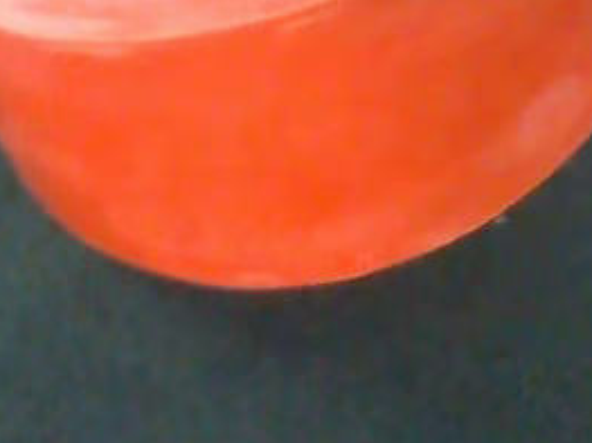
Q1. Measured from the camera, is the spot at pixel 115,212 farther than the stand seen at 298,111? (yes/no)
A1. yes

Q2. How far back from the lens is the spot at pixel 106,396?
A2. The depth is 167 millimetres.

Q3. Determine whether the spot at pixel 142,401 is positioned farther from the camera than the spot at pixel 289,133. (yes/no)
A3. yes

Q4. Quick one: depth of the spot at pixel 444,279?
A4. I'd estimate 166 millimetres.

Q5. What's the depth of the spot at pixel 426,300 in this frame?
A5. Estimated at 165 millimetres.

